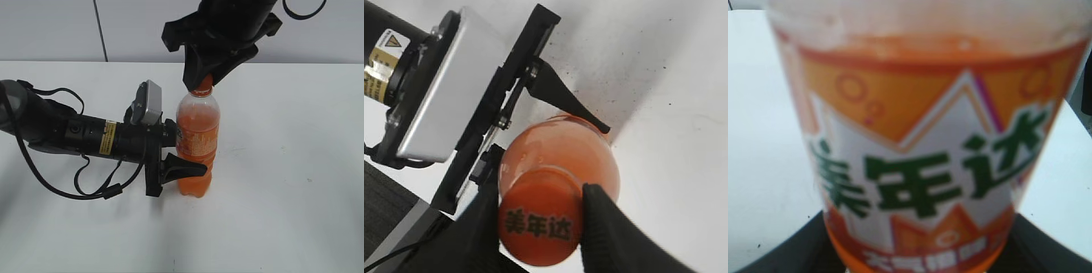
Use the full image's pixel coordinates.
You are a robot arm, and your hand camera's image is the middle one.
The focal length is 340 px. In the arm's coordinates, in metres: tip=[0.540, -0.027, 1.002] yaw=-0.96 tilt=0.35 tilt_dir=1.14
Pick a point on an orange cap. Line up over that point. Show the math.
Orange cap: pixel (541, 224)
Where the gripper would land: (541, 211)
Offset right in the image ~ 0.001 m
Offset up in the image ~ 0.000 m
Image right, in the arm's axes = (cos(yaw), sin(yaw)) = (cos(-0.96), sin(-0.96)) = (0.574, -0.819)
Image up, in the arm's axes = (-sin(yaw), cos(yaw)) = (0.819, 0.574)
Move = offset right * image right + offset up * image up = 0.001 * (0.574, -0.819) + 0.000 * (0.819, 0.574) = (0.001, -0.001) m
Goal = tip + move = (0.540, -0.027) + (0.001, -0.001) = (0.541, -0.028) m
Distance to move = sqrt(0.001**2 + (-0.001)**2) = 0.001 m
Lined up before the move (within 0.02 m)? 0.001 < 0.02, so yes
